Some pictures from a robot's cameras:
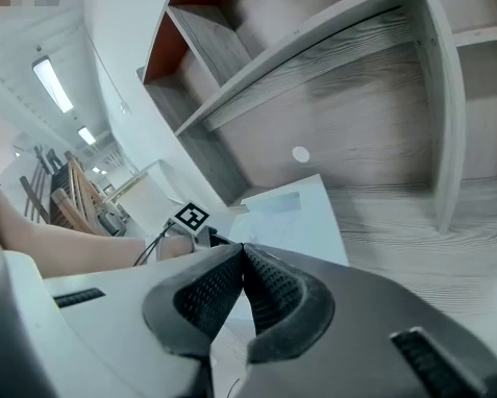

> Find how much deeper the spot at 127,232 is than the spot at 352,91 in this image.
approximately 285 cm
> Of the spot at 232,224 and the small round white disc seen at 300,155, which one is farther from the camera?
the spot at 232,224
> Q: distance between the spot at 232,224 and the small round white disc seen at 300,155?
approximately 30 cm
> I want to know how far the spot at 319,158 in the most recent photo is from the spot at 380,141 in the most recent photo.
approximately 15 cm
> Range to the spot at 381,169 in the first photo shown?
approximately 28 cm
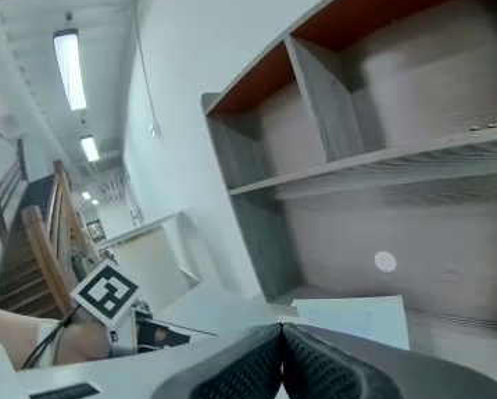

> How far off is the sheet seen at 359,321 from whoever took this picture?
approximately 34 cm
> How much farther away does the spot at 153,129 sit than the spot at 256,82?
approximately 107 cm
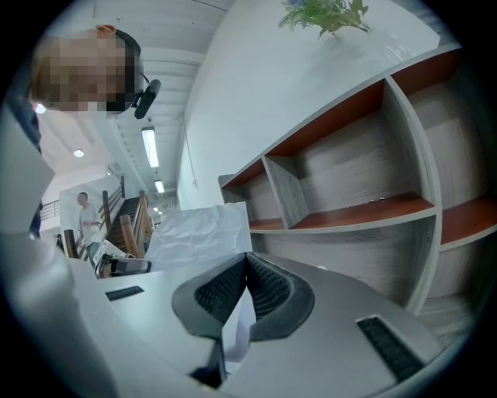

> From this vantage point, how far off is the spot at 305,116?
approximately 30 cm
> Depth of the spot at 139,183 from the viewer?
approximately 285 cm
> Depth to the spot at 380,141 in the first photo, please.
approximately 24 cm
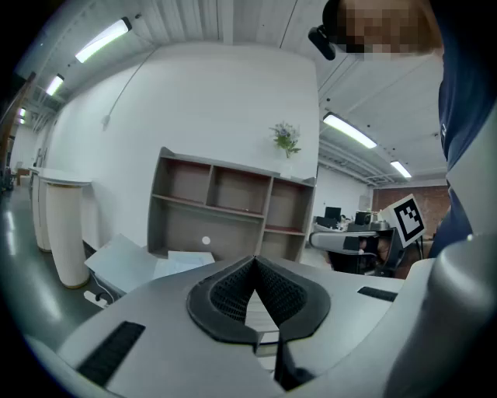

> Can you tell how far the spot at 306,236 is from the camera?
approximately 60 cm
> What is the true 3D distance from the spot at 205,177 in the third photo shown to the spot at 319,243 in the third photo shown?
approximately 106 cm
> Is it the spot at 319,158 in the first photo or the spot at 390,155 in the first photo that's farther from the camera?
the spot at 319,158 in the first photo
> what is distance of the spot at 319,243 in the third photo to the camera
approximately 34 cm
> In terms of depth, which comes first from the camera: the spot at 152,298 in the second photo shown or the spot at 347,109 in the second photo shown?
the spot at 347,109 in the second photo shown
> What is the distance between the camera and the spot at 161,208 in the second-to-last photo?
approximately 391 cm
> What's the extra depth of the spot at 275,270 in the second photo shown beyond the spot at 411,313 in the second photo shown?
approximately 27 cm
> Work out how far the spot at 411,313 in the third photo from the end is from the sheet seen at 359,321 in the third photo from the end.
approximately 12 cm
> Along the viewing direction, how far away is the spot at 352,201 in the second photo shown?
approximately 39 cm
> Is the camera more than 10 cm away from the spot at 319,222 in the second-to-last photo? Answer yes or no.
yes
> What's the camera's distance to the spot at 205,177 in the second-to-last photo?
approximately 110 cm
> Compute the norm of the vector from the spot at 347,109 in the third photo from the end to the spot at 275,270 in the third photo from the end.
approximately 46 cm
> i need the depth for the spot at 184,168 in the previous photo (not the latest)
approximately 193 cm
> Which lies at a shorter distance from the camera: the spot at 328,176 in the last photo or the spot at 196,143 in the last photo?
the spot at 196,143 in the last photo
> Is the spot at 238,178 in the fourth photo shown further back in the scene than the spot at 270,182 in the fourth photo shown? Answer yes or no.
yes
